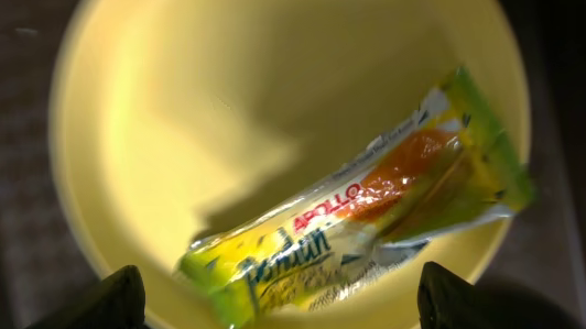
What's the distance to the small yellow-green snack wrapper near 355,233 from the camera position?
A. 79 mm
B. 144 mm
B
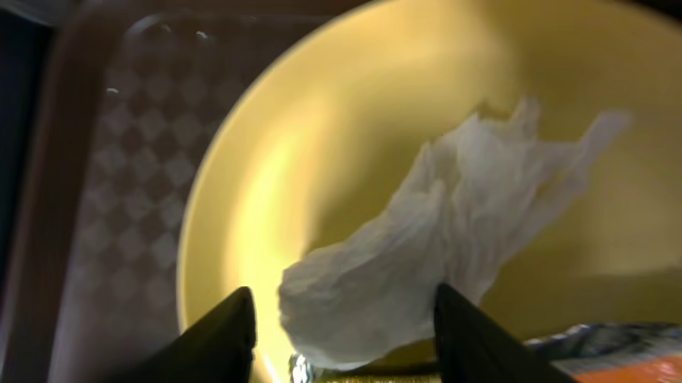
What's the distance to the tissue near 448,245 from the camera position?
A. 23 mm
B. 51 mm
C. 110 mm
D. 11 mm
C
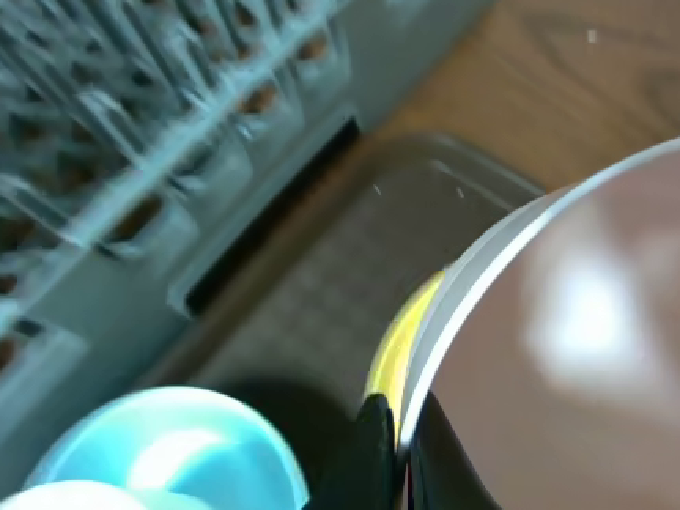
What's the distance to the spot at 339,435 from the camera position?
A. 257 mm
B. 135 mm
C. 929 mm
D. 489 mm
A
